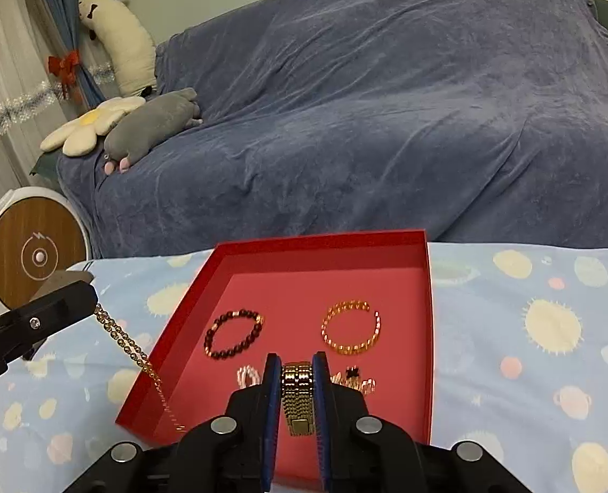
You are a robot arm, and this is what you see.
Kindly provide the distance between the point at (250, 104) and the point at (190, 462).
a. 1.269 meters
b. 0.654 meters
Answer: a
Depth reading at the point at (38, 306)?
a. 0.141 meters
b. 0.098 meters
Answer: b
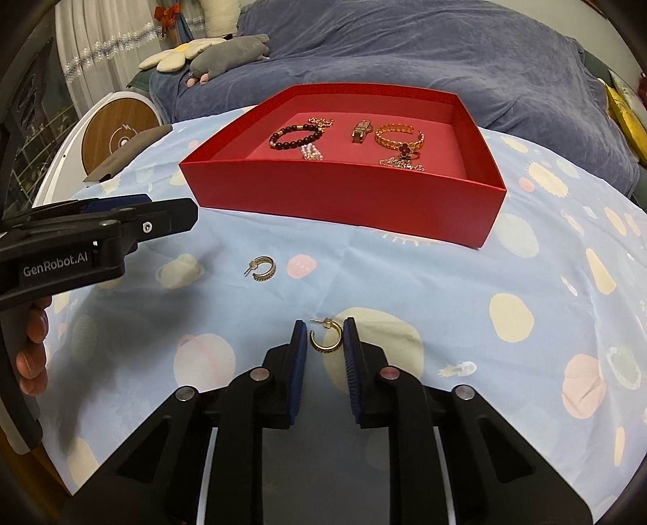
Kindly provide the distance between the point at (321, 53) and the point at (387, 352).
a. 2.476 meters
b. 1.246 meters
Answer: b
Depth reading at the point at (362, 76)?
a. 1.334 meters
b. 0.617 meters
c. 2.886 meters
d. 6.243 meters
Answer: b
